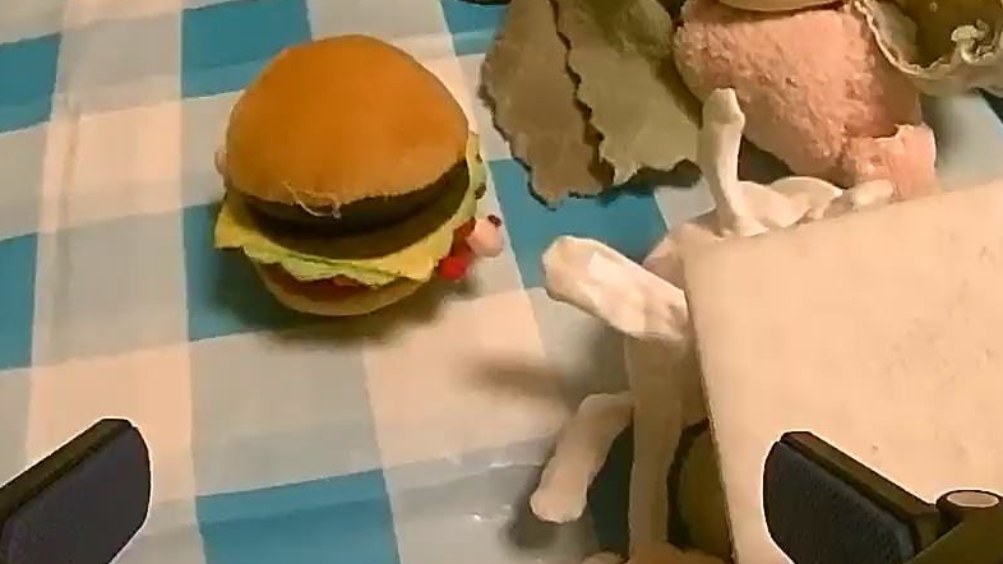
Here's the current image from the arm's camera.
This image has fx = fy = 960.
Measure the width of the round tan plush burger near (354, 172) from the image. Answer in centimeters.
Approx. 7.7 centimeters.
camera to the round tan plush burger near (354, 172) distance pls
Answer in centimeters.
Approx. 25.2 centimeters.
